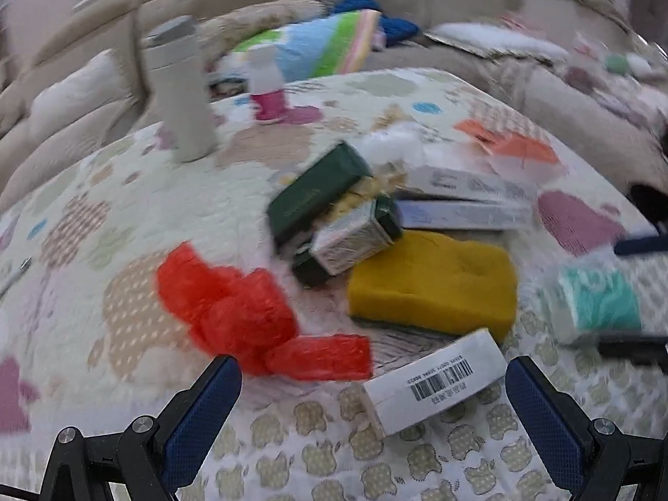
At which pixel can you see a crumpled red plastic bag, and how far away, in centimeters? (x=239, y=312), 14.1 centimeters
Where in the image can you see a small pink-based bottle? (x=267, y=85)
